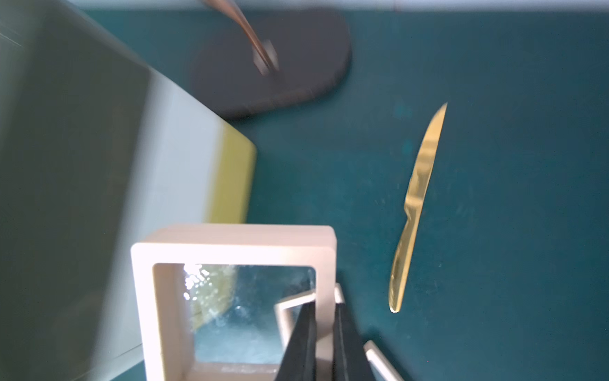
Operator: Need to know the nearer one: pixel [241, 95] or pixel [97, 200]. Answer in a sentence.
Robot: Pixel [97, 200] is nearer.
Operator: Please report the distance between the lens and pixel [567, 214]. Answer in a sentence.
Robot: The camera is 219 mm from pixel [567, 214].
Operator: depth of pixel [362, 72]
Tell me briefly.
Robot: 285 mm, roughly.
